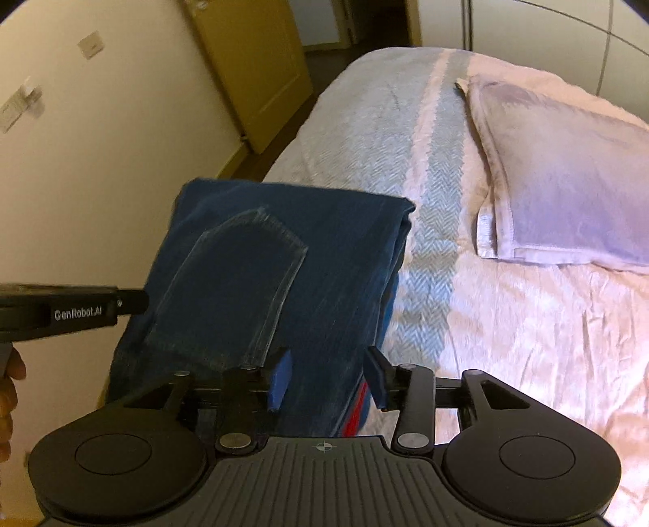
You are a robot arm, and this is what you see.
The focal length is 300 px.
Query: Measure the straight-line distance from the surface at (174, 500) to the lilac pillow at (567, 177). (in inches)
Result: I get 21.5 inches.
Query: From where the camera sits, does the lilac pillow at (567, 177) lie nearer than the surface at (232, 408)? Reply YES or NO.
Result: NO
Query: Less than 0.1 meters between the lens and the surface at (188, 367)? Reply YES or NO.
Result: NO
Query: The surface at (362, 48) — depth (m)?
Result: The depth is 2.192 meters.
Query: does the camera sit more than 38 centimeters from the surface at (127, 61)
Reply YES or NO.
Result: YES
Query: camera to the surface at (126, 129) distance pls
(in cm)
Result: Approximately 88.7 centimeters.
